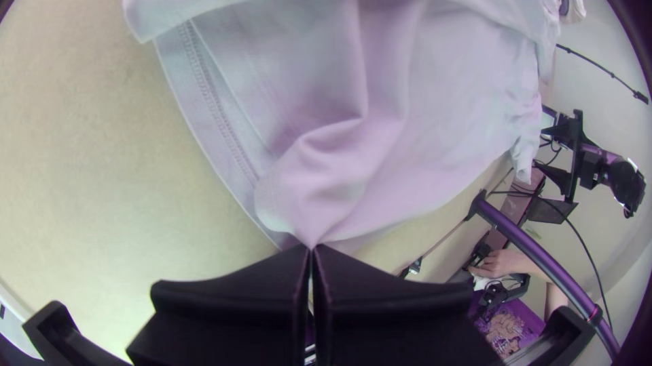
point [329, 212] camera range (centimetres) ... 14
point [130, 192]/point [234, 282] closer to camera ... point [234, 282]
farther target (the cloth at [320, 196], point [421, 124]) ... point [421, 124]
